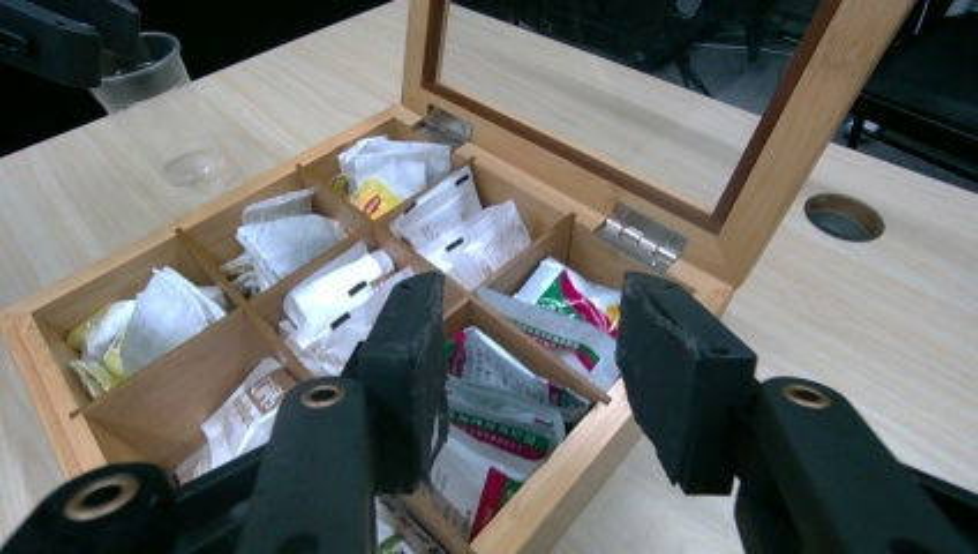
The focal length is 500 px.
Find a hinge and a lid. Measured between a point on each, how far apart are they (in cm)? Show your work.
Hinge: at (637, 236), depth ≈ 23.5 cm
Lid: at (573, 114), depth ≈ 25.2 cm
Gap in the image plane ≈ 6.9 cm
Depth gap = 25.2 − 23.5 = 1.7 cm
Straight-line distance = √(gap in the image plane² + depth gap²) = √(6.9² + 1.7²) = 7.1 cm
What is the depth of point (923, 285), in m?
0.305
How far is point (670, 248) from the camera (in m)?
0.228
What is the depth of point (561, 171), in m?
0.256
